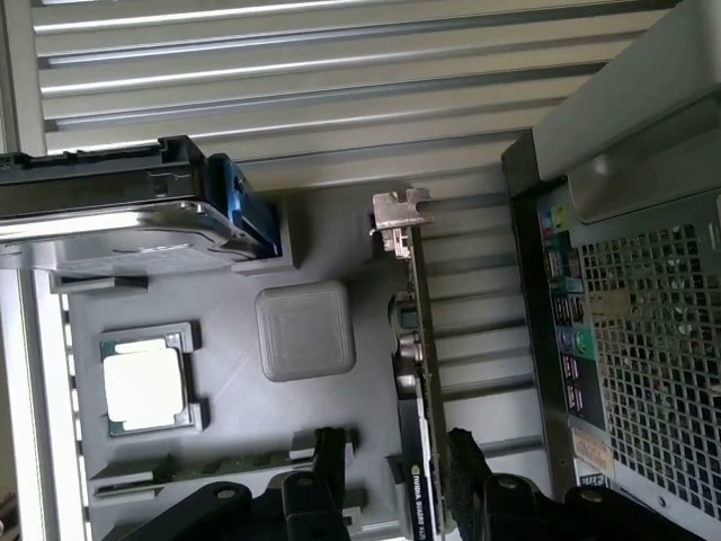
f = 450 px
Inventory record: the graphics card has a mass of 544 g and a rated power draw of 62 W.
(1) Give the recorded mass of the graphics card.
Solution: 544 g
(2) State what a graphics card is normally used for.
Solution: It is used to process and output images and video for a computer's display.
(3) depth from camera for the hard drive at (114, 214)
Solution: around 12.5 centimetres
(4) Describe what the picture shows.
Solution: A robot gripper is positioned over a grey tray holding computer parts, with a ridged metallic surface behind it and an open computer case on the right.
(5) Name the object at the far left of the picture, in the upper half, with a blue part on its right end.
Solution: It is a hard drive.
